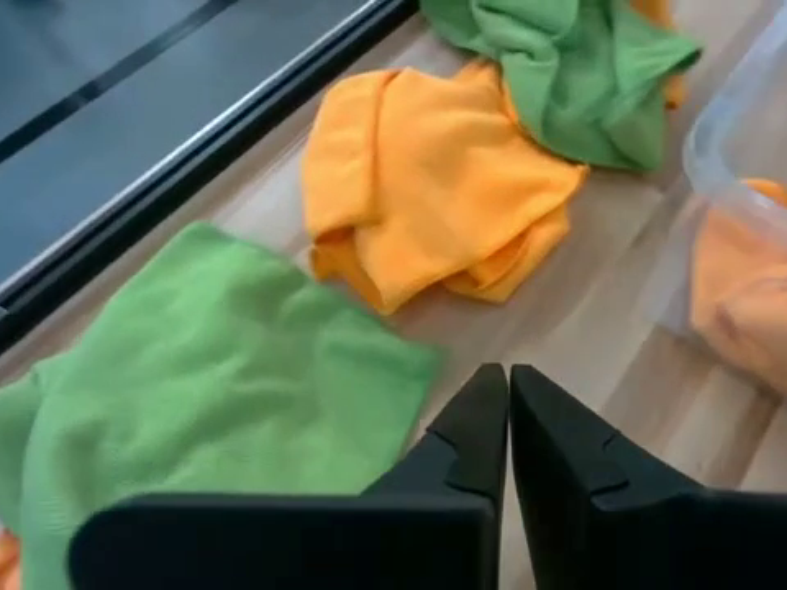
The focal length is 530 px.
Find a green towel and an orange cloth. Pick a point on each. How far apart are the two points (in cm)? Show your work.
Green towel: pixel (235, 385), depth ≈ 28.1 cm
Orange cloth: pixel (438, 194), depth ≈ 34.4 cm
Difference across the image ≈ 15.5 cm
Depth difference = 34.4 − 28.1 = 6.3 cm
Straight-line distance = √(difference across the image² + depth difference²) = √(15.5² + 6.3²) = 16.7 cm
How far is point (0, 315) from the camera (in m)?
0.321
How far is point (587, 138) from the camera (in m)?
0.379
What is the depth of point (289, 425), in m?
0.287
